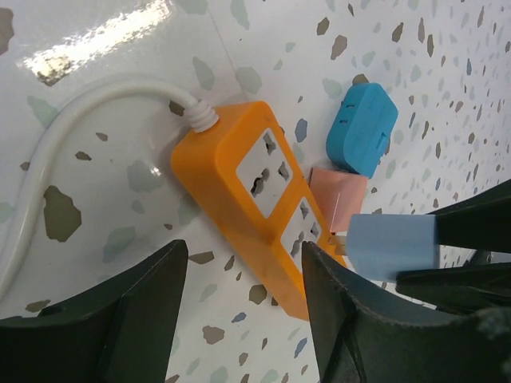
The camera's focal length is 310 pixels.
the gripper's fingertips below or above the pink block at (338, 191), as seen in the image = Below
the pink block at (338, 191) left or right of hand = Right
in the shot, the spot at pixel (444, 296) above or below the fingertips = Below
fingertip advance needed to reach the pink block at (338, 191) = 6.2 cm
